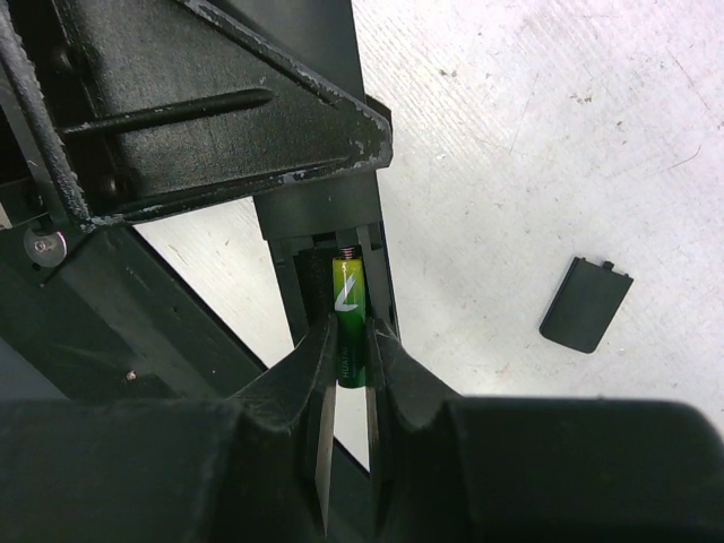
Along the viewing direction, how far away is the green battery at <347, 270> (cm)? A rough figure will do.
approx. 14 cm
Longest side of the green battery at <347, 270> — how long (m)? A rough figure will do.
approx. 0.05 m
